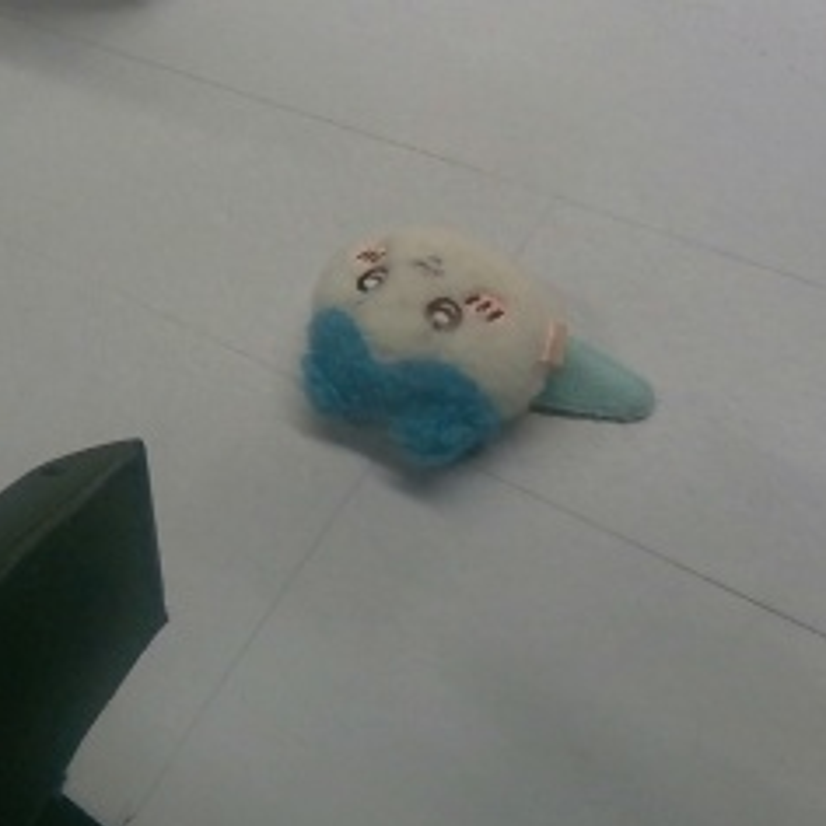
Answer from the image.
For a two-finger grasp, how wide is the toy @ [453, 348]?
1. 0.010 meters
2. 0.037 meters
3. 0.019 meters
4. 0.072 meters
4. 0.072 meters
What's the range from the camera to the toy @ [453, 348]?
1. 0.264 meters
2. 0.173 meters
2. 0.173 meters
